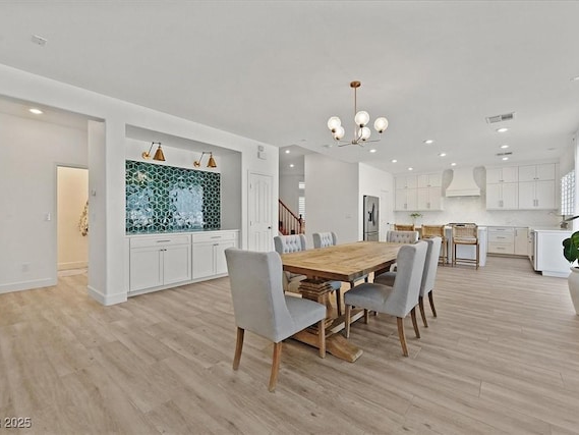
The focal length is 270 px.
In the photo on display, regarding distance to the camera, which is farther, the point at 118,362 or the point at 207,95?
the point at 207,95

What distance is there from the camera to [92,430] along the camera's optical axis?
148 cm

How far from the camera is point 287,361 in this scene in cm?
213

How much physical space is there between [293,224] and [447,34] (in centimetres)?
744

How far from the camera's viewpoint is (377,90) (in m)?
3.11

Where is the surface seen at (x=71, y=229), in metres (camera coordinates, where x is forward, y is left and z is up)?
(6.07, 4.68, -0.26)

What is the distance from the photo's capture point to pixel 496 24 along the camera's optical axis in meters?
1.99

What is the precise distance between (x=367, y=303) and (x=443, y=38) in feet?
7.38

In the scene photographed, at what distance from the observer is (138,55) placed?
8.33 ft

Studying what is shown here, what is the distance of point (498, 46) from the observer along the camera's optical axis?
7.33 feet

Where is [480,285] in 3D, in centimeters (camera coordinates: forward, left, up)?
(425, -307, -109)

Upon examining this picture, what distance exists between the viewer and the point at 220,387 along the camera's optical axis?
5.95 feet

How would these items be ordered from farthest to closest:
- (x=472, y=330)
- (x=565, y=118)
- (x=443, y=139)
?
(x=443, y=139) > (x=565, y=118) > (x=472, y=330)

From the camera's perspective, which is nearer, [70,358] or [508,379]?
[508,379]

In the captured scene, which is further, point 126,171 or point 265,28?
point 126,171

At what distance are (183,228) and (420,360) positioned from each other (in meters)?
4.27

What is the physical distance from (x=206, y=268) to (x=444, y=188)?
288 inches

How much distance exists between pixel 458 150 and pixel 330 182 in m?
3.08

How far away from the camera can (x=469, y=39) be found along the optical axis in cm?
216

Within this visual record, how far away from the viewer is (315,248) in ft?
11.3

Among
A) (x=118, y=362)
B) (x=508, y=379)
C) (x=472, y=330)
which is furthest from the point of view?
(x=472, y=330)

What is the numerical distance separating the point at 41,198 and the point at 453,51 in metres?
5.90

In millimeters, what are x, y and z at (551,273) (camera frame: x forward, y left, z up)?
(4754, -4736, -1011)
